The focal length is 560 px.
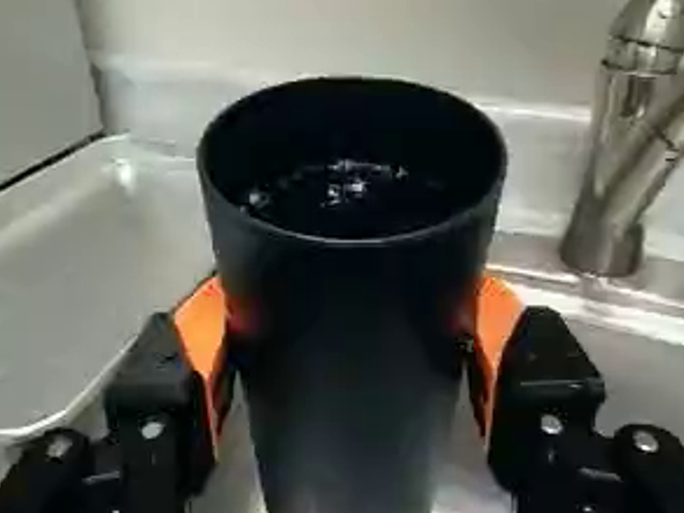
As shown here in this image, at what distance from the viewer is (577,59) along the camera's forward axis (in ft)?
1.423

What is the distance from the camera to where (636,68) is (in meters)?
0.316

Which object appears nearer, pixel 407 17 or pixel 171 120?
pixel 407 17

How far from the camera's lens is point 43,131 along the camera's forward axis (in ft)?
1.627

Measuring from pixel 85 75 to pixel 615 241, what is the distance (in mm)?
488

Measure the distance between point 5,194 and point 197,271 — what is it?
189 mm

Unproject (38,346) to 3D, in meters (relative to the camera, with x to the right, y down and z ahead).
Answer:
(-0.191, 0.055, 0.362)

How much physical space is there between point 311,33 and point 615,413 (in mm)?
398

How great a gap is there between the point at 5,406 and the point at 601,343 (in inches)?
14.48

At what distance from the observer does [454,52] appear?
18.26 inches

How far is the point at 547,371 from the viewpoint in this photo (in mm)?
130

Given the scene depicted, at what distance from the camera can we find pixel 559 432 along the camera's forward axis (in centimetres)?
12.7

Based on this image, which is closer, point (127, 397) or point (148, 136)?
point (127, 397)

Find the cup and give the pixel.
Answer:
(360, 472)

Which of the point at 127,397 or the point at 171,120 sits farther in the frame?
the point at 171,120

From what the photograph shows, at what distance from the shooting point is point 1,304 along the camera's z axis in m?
0.399

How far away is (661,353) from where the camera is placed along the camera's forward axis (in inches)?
14.79

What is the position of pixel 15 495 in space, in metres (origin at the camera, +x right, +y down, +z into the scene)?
(-0.064, 0.047, 0.117)
